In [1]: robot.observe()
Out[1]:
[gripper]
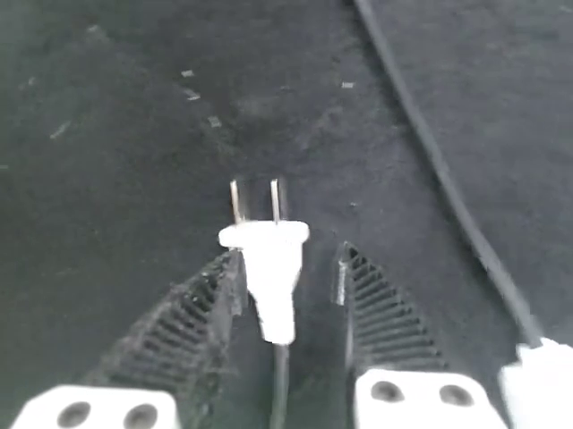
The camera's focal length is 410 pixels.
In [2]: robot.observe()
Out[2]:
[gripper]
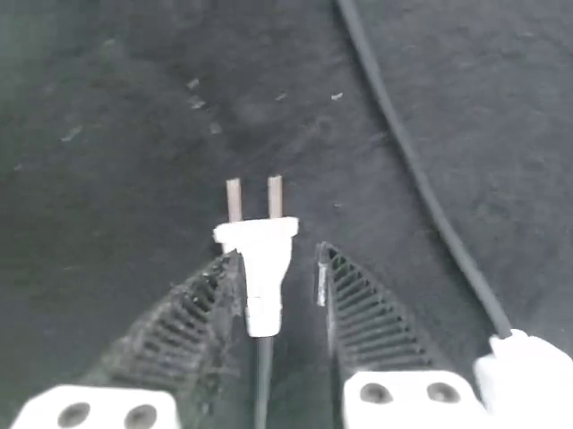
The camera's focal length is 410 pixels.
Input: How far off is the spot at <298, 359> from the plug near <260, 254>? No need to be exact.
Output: I get 5 cm.
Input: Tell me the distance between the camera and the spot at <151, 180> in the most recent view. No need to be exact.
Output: Roughly 13 cm from the viewpoint.
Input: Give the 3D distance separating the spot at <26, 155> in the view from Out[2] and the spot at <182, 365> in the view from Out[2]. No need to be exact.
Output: Looks like 8 cm.
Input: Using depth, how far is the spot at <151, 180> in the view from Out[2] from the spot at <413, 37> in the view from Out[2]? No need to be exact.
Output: Approximately 9 cm.
